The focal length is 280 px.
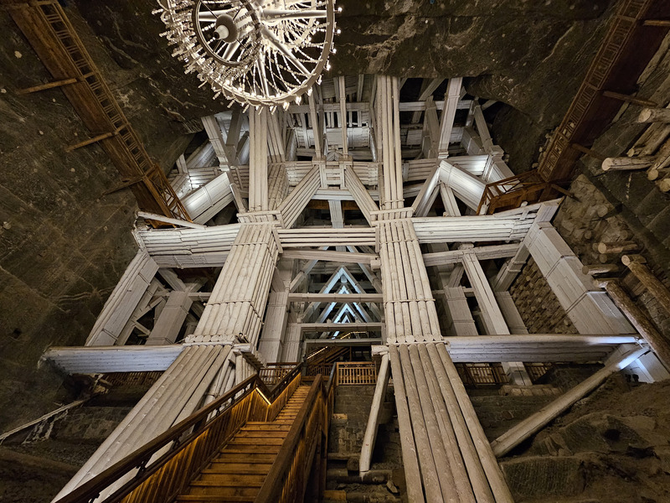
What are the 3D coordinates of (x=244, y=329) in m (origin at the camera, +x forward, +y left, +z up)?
(6.13, 2.03, -1.75)

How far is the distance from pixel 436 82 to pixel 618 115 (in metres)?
6.44

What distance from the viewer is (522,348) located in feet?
18.8

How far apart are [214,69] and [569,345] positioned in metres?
8.34

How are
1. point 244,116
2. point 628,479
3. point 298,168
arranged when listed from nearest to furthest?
point 628,479 → point 298,168 → point 244,116

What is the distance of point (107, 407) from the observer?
6.91 metres

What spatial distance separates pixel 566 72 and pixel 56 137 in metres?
13.3

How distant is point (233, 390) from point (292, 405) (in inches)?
105

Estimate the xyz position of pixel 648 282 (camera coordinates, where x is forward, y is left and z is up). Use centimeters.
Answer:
(522, -596, -60)

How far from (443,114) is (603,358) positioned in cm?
857

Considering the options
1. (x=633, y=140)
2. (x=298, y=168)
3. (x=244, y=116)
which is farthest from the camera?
(x=244, y=116)

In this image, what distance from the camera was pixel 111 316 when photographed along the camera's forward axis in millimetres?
7637

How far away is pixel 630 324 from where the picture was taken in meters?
5.58

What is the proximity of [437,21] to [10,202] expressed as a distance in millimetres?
11159

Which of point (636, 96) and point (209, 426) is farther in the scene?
point (636, 96)

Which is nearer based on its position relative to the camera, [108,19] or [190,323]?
[108,19]

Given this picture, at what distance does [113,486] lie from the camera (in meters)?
3.44

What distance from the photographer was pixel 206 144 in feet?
44.1

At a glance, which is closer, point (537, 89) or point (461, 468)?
point (461, 468)

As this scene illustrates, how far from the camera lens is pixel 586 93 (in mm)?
6383

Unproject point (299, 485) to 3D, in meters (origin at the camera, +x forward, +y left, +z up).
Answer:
(2.67, 0.35, -2.27)

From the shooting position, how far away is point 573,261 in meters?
6.77

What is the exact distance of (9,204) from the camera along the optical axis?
5.78 metres
